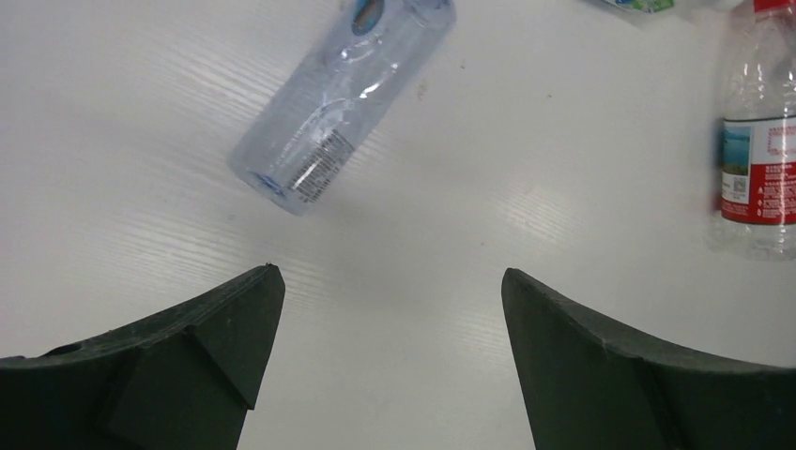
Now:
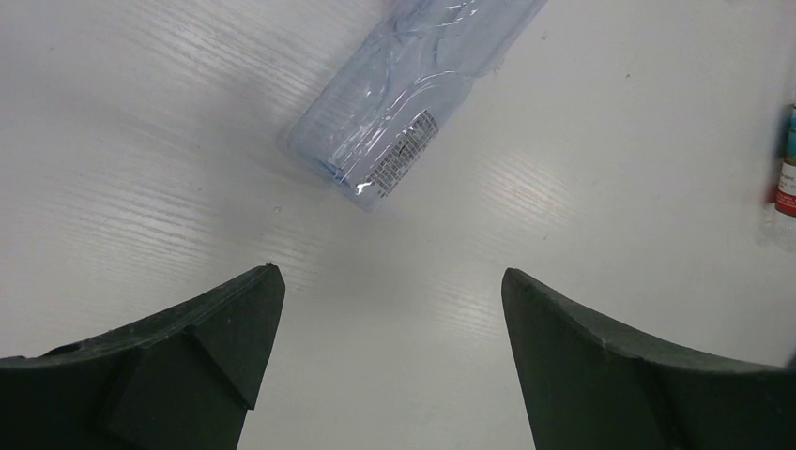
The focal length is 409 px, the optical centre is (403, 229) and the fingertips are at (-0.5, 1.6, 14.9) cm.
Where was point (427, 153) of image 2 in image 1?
[350, 165]
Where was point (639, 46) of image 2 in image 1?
[558, 70]
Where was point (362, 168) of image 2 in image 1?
[288, 179]
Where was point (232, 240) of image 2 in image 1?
[195, 243]
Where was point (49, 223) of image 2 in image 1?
[44, 229]
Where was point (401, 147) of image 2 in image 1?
[315, 160]
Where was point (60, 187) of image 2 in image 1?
[53, 200]
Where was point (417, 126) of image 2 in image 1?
[328, 142]
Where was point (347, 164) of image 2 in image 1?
[279, 176]
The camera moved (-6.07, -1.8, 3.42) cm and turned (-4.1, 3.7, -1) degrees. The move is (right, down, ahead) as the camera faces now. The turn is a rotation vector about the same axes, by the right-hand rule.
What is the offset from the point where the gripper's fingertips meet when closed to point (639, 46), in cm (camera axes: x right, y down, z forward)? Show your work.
In image 1: (558, 70)
Lens distortion: small
Corrected for the turn = (558, 70) rotated by (4.1, -3.7, 1) degrees = (536, 42)
Disparity in x = 536 − 639 = -103 px
Pixels from centre = 536 − 403 = 133 px
Depth = (focal length × move right − pixels from centre × move ahead) / disparity = (409 × (-6.07) − 133 × 3.42) / (-103) = (-2482.63 − 454.86) / (-103) = -2937.49 / (-103) = 28.5 cm
Right of the camera ≈ 16.7 cm
Down from the camera ≈ -13.0 cm
From the fingertips = (right, down, depth) − fingertips = (16.7, -13.0, 28.5) − (-0.5, 1.6, 14.9) = (17.2, -14.6, 13.6) cm
Between the fingers? no
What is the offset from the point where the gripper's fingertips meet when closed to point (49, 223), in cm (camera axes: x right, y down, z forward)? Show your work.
In image 1: (44, 229)
Lens distortion: small
Corrected for the turn = (44, 229) rotated by (4.1, -3.7, 1) degrees = (-7, 192)
Disparity in x = -7 − 49 = -56 px
Pixels from centre = -7 − 403 = -410 px
Depth = (focal length × move right − pixels from centre × move ahead) / disparity = (409 × (-6.07) − (-410) × 3.42) / (-56) = (-2482.63 − (-1402.2)) / (-56) = -1080.43 / (-56) = 19.3 cm
Right of the camera ≈ -17.0 cm
Down from the camera ≈ -0.3 cm
From the fingertips = (right, down, depth) − fingertips = (-17.0, -0.3, 19.3) − (-0.5, 1.6, 14.9) = (-16.5, -1.9, 4.4) cm
Between the fingers? no
